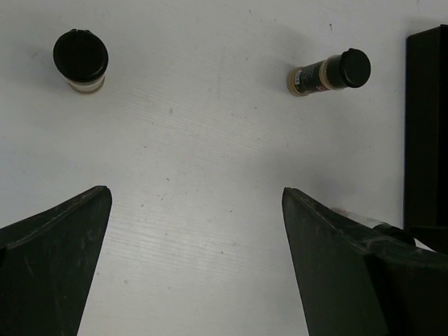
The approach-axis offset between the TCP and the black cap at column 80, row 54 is 13.4 centimeters.
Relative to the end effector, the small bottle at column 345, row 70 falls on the right.
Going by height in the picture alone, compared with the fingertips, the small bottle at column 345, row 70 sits higher.
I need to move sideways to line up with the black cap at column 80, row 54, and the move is 9.3 centimeters to the left.
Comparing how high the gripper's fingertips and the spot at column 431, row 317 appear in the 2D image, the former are higher.
